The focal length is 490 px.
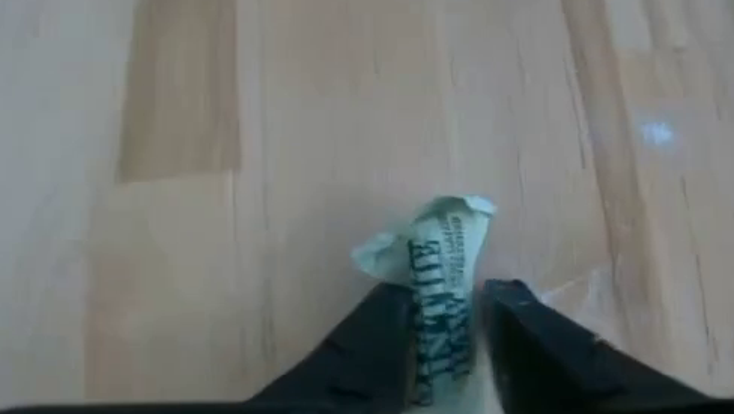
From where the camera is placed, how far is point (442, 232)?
0.303 ft

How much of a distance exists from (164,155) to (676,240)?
0.11 meters

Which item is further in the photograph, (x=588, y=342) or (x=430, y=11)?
(x=430, y=11)

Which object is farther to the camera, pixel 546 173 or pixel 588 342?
pixel 546 173

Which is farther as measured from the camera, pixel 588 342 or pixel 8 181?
pixel 8 181

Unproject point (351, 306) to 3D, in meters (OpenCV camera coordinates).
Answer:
(-0.003, 0.020, 0.098)

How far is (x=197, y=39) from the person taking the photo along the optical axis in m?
0.11

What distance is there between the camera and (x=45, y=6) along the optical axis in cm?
11.2

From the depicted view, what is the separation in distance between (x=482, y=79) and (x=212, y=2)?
6.2 cm

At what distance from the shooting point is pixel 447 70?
106 mm

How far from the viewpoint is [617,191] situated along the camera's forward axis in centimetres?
9.9

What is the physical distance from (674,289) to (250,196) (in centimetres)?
9.0

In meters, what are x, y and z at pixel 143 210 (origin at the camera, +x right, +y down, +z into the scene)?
(-0.046, 0.001, 0.103)

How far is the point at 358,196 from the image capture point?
0.334 ft

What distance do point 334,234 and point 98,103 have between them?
58 mm

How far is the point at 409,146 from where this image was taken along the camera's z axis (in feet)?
0.34

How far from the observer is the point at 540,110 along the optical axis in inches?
4.06
